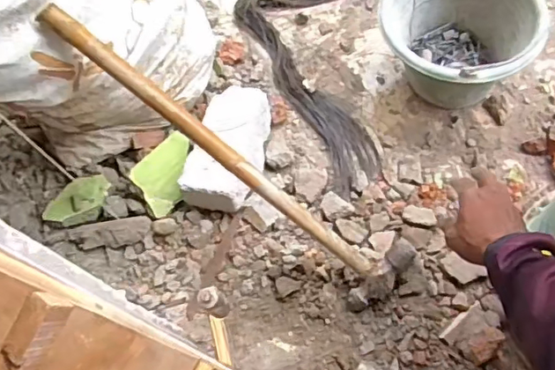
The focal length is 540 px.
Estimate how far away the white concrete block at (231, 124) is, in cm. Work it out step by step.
Edge pixels: (255, 88), (206, 210)
Actual size ≈ 21.2 cm
Size in pixels = √((255 - 206)² + (210 - 88)²) = 131 px
Depth = focal length · actual size / size in pixels = 540 · 21.2 / 131 = 87.4 cm
